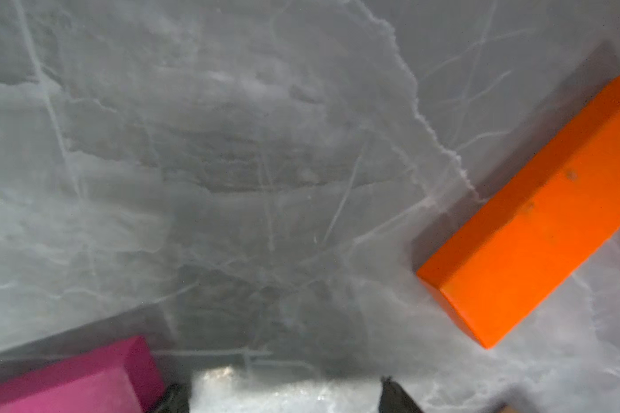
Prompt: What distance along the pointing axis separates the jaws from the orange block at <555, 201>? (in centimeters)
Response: Still 2 centimeters.

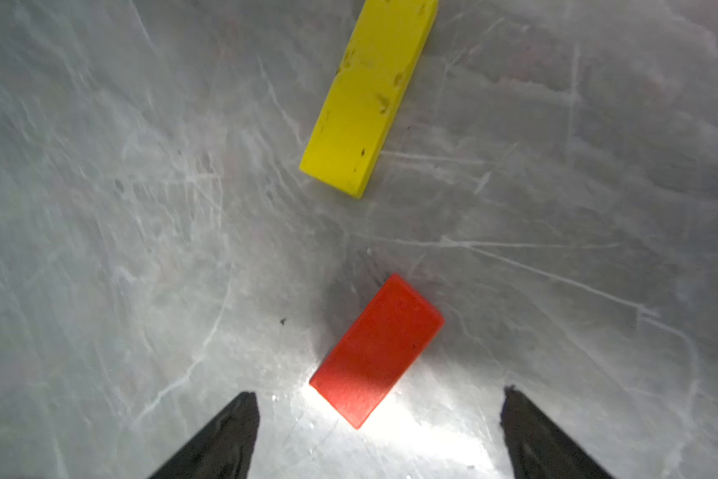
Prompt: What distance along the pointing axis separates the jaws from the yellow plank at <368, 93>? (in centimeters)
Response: Still 8 centimeters.

